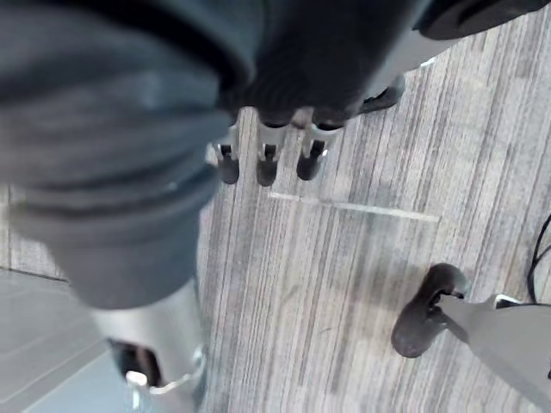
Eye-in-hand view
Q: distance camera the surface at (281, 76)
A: 68 mm
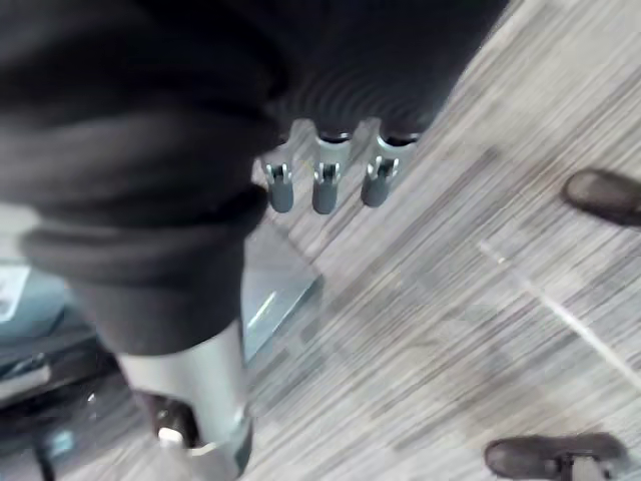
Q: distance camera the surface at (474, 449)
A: 524 mm
